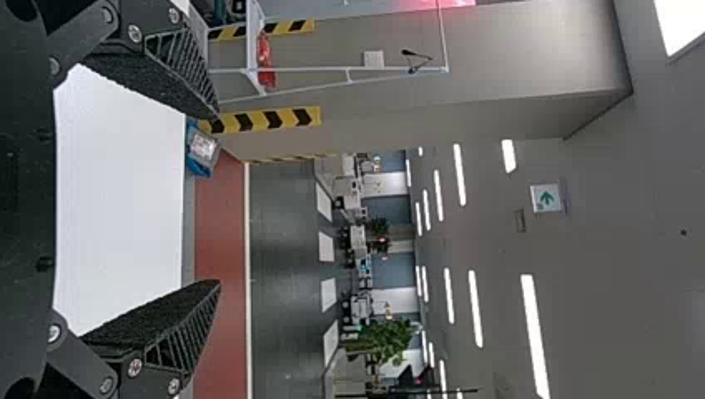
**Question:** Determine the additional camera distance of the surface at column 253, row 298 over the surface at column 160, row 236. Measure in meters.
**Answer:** 2.8 meters

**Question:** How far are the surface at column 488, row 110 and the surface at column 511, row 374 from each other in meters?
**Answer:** 3.9 meters

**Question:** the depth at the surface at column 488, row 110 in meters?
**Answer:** 2.3 meters

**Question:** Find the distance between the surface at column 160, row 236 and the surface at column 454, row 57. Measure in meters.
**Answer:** 2.2 meters

